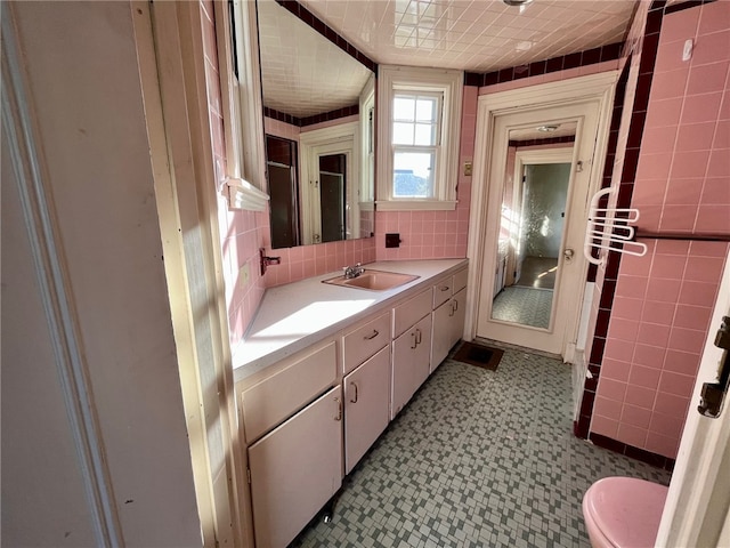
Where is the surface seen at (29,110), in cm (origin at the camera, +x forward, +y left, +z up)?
(31, 35, 17)

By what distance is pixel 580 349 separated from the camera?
2168mm

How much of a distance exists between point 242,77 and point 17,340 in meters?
1.26

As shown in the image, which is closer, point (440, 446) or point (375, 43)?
point (440, 446)

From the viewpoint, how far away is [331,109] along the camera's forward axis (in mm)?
1800

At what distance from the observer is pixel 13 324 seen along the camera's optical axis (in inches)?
12.5

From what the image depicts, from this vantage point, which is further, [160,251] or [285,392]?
[285,392]

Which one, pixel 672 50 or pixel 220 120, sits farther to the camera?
pixel 672 50

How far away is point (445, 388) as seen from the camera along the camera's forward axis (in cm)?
216

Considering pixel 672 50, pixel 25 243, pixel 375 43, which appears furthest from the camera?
pixel 375 43

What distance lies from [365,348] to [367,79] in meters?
1.92

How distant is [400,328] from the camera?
1656 millimetres

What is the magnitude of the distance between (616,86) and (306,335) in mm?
2548

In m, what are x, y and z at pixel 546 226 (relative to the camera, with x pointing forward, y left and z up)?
(2.55, -1.58, 0.41)

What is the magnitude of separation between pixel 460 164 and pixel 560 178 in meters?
0.81

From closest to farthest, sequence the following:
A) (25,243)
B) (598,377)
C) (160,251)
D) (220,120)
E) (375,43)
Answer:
(25,243)
(160,251)
(220,120)
(598,377)
(375,43)

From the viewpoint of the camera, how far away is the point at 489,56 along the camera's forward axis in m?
2.14

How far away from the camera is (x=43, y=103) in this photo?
0.31m

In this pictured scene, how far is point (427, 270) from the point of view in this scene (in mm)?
2221

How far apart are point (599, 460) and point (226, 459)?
6.15 feet

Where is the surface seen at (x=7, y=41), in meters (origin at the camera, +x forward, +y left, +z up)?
(0.29, 0.35, 0.23)

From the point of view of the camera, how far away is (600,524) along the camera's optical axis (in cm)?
85

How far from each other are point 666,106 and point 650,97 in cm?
8
